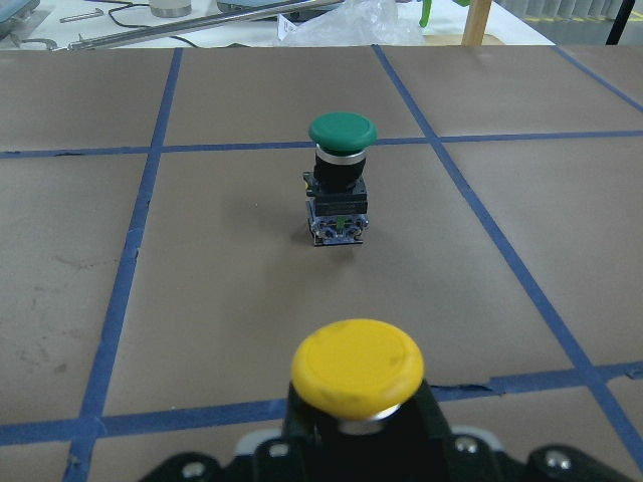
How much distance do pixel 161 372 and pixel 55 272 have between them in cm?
10.4

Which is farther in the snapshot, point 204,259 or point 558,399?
point 204,259

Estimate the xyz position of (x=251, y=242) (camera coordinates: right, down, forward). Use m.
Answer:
(-0.049, 0.003, 0.301)

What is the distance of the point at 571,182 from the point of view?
36.6 centimetres

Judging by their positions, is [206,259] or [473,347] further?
[206,259]

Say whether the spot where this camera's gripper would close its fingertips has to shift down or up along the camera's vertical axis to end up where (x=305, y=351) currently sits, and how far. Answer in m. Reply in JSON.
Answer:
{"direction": "up", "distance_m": 0.024}

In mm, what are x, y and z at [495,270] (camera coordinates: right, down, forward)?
(105, 20, 289)

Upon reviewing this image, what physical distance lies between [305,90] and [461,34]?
0.522 meters

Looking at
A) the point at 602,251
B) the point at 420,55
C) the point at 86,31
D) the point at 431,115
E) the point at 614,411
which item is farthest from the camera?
the point at 86,31

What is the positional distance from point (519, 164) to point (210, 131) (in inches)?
10.48

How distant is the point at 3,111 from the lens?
42.7 cm

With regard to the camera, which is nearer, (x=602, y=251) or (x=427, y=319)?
(x=427, y=319)

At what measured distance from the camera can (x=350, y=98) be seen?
47.0 cm

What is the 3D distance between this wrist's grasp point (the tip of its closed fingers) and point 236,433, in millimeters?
73

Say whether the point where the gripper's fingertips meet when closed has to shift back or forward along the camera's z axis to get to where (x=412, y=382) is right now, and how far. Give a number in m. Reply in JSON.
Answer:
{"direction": "back", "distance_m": 0.024}

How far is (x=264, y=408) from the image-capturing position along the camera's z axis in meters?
0.215

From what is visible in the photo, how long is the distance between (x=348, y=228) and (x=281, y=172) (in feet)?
0.320

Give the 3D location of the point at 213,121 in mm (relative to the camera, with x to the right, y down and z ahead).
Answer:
(-104, -107, 424)

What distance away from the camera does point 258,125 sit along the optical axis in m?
0.422

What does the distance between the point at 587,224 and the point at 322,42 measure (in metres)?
0.434

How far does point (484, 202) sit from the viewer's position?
0.343m

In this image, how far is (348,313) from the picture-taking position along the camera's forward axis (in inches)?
10.19

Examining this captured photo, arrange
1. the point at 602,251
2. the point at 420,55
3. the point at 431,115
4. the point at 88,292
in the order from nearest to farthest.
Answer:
the point at 88,292 < the point at 602,251 < the point at 431,115 < the point at 420,55

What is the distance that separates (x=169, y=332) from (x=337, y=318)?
90 mm

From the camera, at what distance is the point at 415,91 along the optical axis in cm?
48.7

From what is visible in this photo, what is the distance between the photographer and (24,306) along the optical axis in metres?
0.255

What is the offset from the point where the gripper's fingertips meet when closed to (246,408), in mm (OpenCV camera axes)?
(-48, 19, 55)
